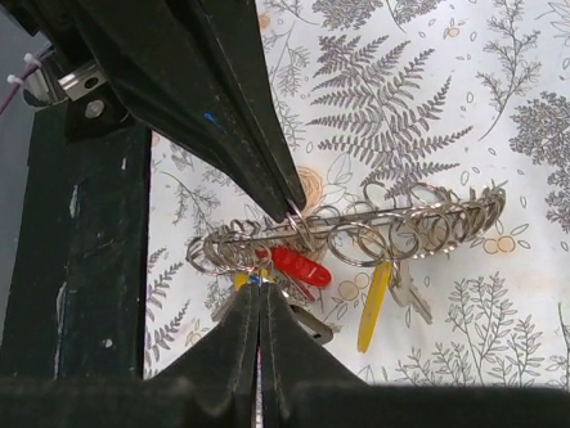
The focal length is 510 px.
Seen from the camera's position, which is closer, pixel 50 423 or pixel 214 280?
pixel 50 423

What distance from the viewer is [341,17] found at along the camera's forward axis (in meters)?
0.402

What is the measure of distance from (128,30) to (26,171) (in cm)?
36.7

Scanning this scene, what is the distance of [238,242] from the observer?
210 millimetres

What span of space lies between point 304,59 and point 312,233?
0.784ft

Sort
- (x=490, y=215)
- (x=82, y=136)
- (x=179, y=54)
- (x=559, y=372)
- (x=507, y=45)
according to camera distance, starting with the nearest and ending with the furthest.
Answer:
(x=179, y=54)
(x=490, y=215)
(x=559, y=372)
(x=507, y=45)
(x=82, y=136)

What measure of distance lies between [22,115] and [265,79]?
416mm

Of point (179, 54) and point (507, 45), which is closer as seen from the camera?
point (179, 54)

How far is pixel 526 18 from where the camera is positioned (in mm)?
346

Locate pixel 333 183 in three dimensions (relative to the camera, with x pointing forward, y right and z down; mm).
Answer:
(337, 32, -20)

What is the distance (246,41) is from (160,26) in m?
0.027

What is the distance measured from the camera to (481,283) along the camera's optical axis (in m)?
0.279

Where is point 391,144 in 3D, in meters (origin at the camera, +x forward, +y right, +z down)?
(0.336, 0.070, -0.045)

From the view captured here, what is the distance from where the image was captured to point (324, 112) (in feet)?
1.201

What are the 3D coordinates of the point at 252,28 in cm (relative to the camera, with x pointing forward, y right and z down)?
(15.4, -1.0, -5.6)

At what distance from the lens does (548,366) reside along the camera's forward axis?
250 mm

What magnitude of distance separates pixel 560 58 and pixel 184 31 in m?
0.273

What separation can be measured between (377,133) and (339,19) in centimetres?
11.6

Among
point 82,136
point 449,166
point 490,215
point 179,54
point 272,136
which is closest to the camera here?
point 179,54

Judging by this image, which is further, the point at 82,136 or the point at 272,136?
the point at 82,136

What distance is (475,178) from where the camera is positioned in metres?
0.307

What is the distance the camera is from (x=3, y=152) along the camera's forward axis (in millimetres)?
473

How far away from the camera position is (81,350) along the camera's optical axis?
34.4 centimetres
